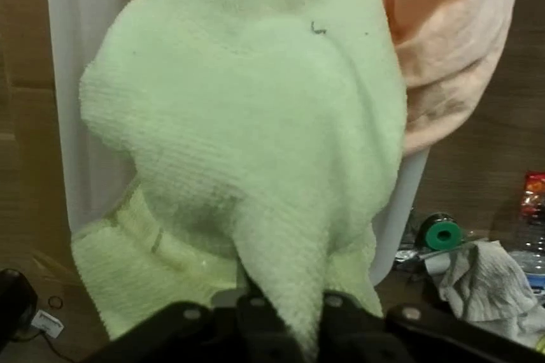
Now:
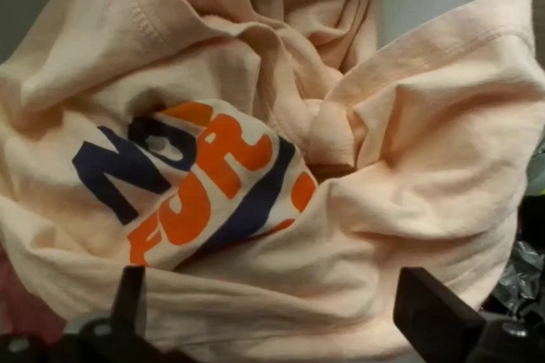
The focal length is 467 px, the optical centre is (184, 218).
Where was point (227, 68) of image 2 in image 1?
out of view
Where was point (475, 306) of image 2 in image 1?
[431, 138]
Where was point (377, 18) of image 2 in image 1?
out of view
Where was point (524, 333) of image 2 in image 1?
on the gripper
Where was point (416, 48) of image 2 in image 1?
out of view
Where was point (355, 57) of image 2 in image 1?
out of view
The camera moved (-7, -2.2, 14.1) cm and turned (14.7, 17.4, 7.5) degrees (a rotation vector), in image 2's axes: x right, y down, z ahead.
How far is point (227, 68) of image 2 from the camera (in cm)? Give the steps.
In image 1: out of view, so can't triangulate
Depth ~ 21.1 cm
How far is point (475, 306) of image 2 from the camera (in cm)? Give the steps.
In image 1: (431, 138)
Lens distortion: small
Without the rotation = (431, 138) rotated by (-14.7, -17.4, -7.5) degrees = (264, 242)
Shift in x = 264 - 475 = -211 px
Pixels from centre = 264 - 184 = 80 px
Depth = (focal length * move right - pixels from centre * move ahead) / shift = (467 * (-7) - 80 * 14.1) / (-211) = (-3269 - 1128) / (-211) = -4397 / (-211) = 20.8 cm
